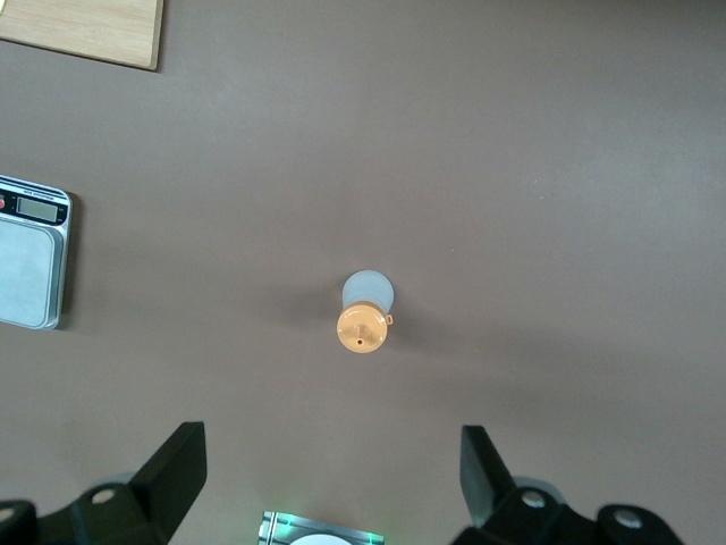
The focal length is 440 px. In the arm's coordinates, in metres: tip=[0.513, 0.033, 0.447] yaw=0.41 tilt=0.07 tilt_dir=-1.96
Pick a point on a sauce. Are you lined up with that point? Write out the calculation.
Sauce: at (365, 310)
Going straight down, the gripper lands at: (371, 263)
Error right in the image ≈ -0.002 m
Error up in the image ≈ -0.027 m
Image right, in the arm's axes = (cos(yaw), sin(yaw)) = (cos(0.41), sin(0.41)) = (0.917, 0.399)
Image up, in the arm's axes = (-sin(yaw), cos(yaw)) = (-0.399, 0.917)
Move = error right · image right + error up · image up = -0.002 · (0.917, 0.399) + (-0.027) · (-0.399, 0.917) = (0.009, -0.026) m
Goal = tip + move = (0.513, 0.033) + (0.009, -0.026) = (0.522, 0.007) m
Length of the move = √(0.009² + (-0.026)²) = 0.028 m
Lined up (within 0.02 m)? 0.028 ≥ 0.02, so no
